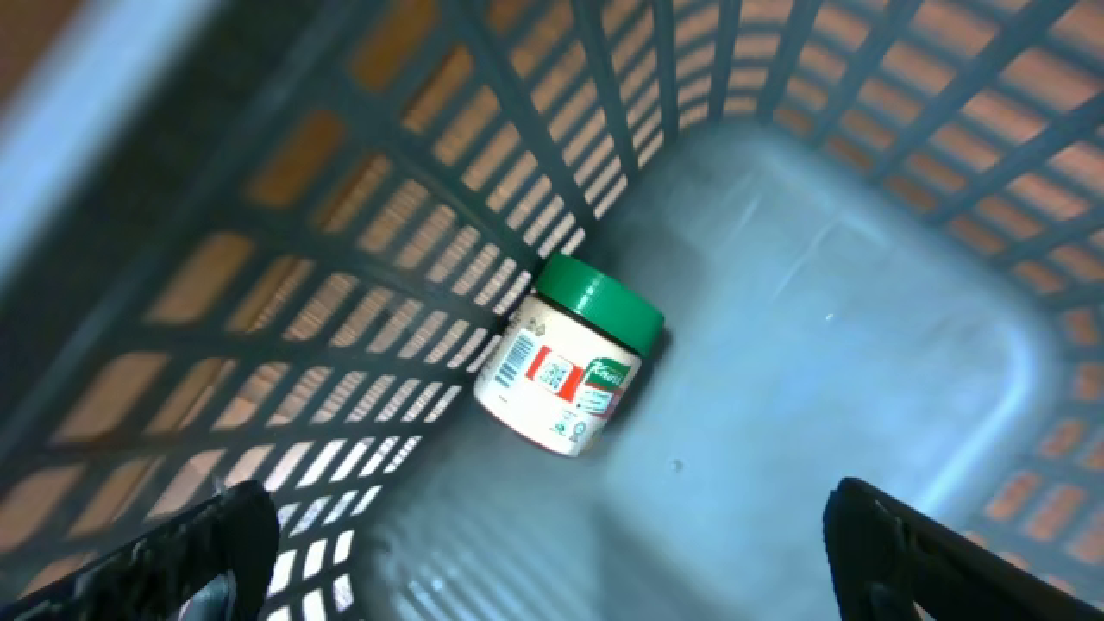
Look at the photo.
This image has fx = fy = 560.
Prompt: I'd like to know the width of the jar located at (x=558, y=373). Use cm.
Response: ~6.2 centimeters

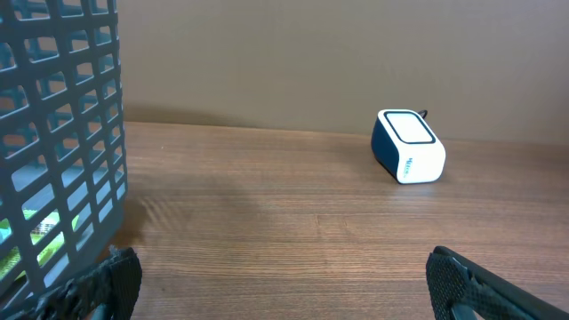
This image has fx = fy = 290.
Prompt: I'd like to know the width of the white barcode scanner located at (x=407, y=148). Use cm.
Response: ~11.8 centimeters

